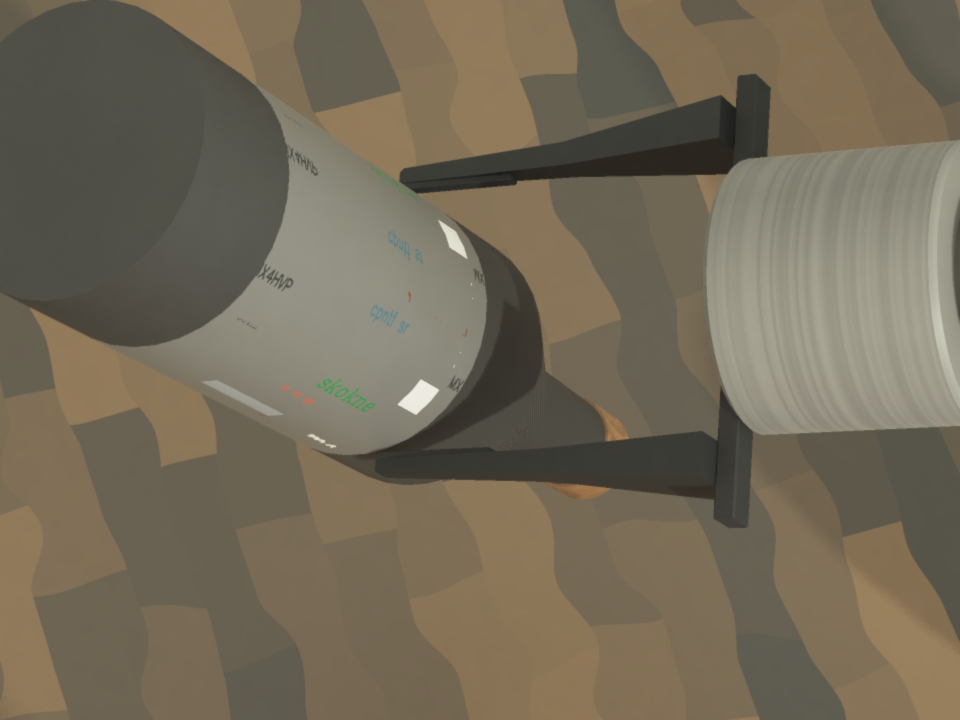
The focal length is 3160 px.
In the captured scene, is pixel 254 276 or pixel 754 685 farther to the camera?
pixel 754 685

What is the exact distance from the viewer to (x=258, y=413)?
0.836 meters

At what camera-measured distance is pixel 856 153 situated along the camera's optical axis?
807 mm

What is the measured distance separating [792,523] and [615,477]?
0.292m

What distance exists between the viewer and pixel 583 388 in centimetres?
113.7

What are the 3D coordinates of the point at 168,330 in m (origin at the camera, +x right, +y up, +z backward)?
(-0.076, 0.007, -0.769)

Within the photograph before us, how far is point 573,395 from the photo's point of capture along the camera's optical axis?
976mm

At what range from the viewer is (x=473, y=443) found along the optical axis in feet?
2.907

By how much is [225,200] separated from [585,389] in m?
0.404

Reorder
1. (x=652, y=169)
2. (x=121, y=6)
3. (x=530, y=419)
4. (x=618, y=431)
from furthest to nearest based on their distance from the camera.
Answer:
(x=618, y=431), (x=530, y=419), (x=652, y=169), (x=121, y=6)

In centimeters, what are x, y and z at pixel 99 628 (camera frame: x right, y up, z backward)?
(-13.1, -9.3, -108.9)

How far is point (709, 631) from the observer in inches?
42.83

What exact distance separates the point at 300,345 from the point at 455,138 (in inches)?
15.81

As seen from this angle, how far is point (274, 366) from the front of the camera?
0.803 metres

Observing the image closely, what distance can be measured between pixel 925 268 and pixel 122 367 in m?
0.440

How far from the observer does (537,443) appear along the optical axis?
95.5 cm

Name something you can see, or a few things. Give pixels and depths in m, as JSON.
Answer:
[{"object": "bottle", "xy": [259, 253], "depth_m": 0.766}]

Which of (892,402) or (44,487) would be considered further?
(44,487)
